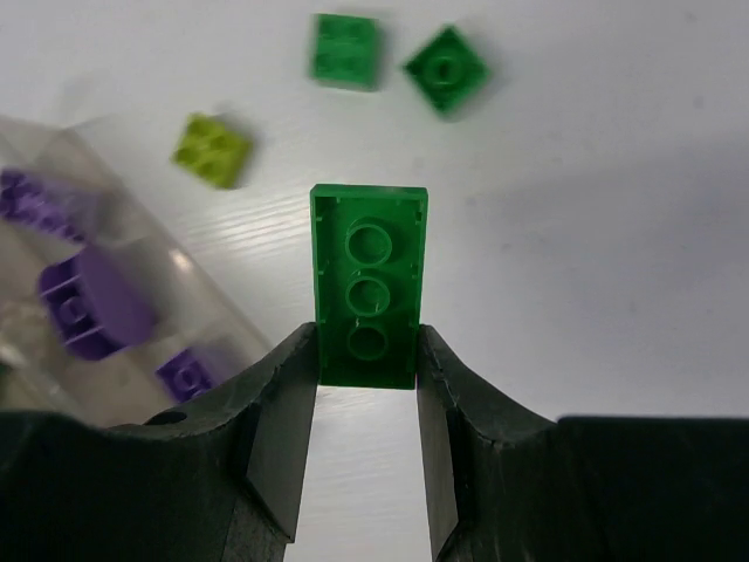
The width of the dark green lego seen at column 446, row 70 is 3.1 cm.
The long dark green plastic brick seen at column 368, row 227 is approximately 3.1 cm in width.
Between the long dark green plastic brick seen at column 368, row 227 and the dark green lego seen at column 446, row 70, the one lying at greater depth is the dark green lego.
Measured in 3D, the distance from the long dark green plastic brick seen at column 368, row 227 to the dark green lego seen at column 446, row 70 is 13.3 cm.
